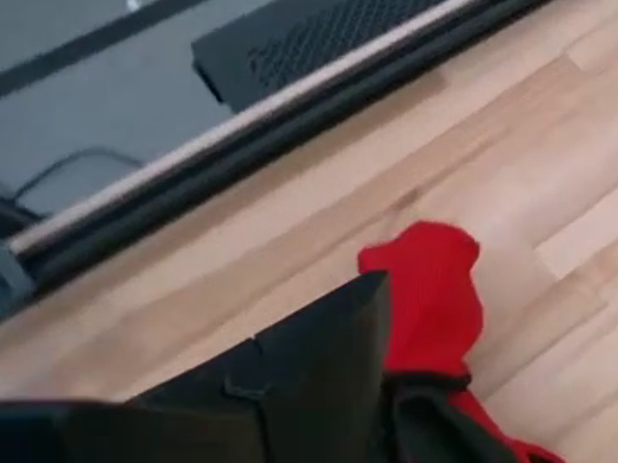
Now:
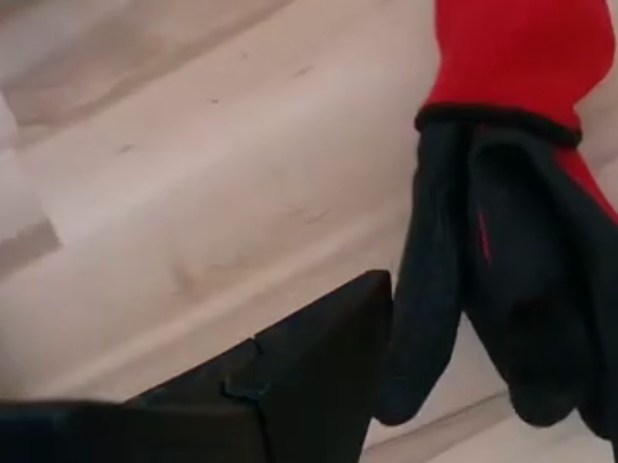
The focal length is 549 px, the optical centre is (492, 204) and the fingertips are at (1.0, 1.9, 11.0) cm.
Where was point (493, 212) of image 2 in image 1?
[415, 447]
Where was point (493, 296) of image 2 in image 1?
out of view
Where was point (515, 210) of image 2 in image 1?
[430, 443]
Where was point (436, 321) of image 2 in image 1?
out of view
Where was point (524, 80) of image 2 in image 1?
[425, 350]
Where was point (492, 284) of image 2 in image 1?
out of view
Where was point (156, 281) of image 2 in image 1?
out of view
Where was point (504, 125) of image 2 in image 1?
[415, 384]
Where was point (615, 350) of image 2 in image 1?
out of view
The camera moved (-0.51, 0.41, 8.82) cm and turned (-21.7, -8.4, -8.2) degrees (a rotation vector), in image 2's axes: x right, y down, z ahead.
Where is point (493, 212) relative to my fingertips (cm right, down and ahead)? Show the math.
In image 1: (415, 447)
Lens distortion: small, but there's too little parallax to triangulate reliably
Depth ≈ 15.8 cm
Right of the camera = (x - centre x) * depth / focal length = (493 - 492) * 15.8 / 549 = 0.0 cm
Down from the camera = (y - centre y) * depth / focal length = (212 - 204) * 15.8 / 549 = 0.2 cm
Offset = (right, down, depth) - fingertips = (0.0, 0.2, 15.8) - (1.0, 1.9, 11.0) = (-1.0, -1.7, 4.8) cm
Between the fingers? no
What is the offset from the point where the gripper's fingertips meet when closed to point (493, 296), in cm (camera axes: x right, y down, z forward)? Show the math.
In image 1: out of view, so can't triangulate
Depth ≈ 16.5 cm
Right of the camera = (x - centre x) * depth / focal length = (493 - 492) * 16.5 / 549 = 0.0 cm
Down from the camera = (y - centre y) * depth / focal length = (296 - 204) * 16.5 / 549 = 2.8 cm
Offset = (right, down, depth) - fingertips = (0.0, 2.8, 16.5) - (1.0, 1.9, 11.0) = (-1.0, 0.9, 5.5) cm
Between the fingers? no
